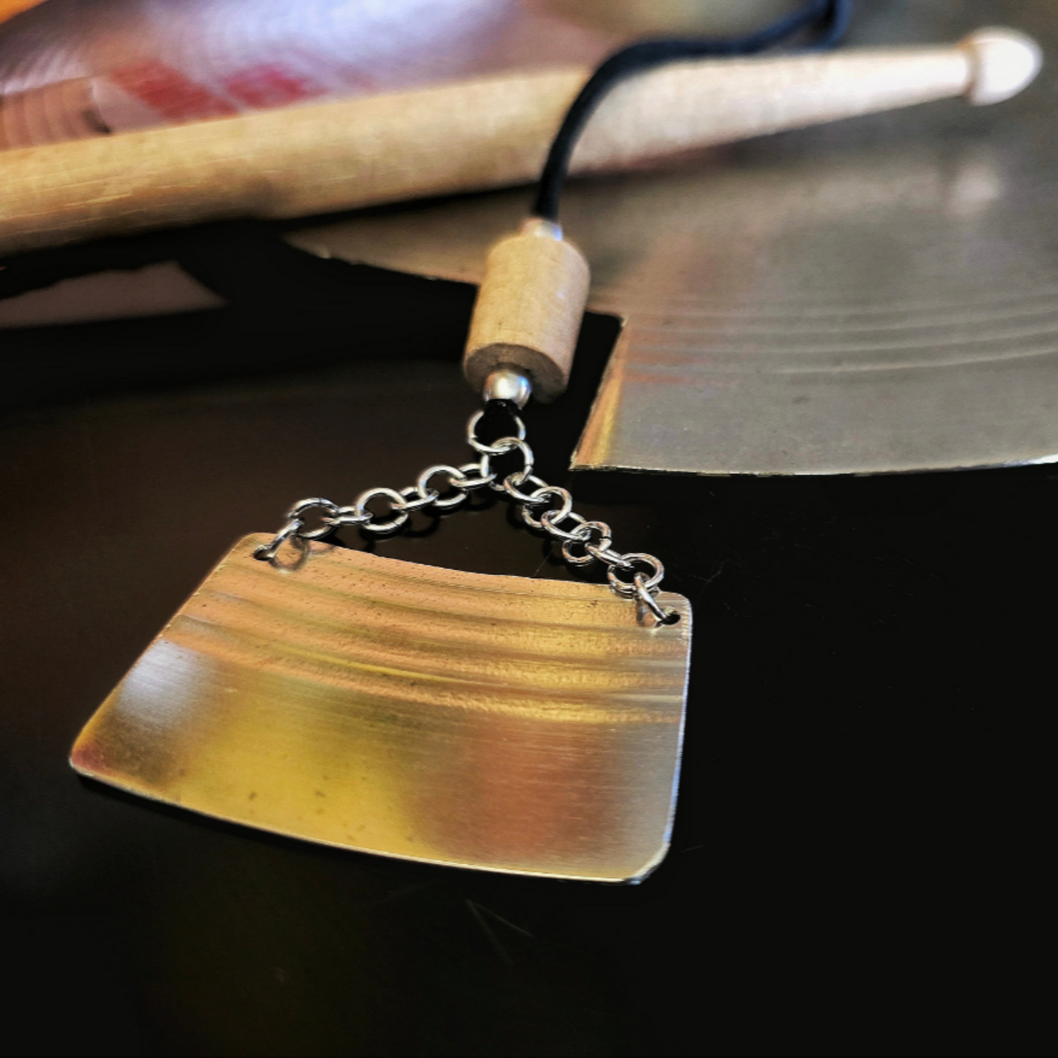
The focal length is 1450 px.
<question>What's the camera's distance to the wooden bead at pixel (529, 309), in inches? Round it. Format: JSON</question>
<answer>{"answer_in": 7}</answer>
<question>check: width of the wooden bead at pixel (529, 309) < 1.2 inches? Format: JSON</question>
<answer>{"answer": true}</answer>
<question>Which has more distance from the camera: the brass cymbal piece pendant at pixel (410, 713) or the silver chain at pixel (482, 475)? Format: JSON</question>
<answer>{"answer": "silver chain"}</answer>
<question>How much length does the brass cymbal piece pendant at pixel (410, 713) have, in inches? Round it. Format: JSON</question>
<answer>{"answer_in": 2}</answer>
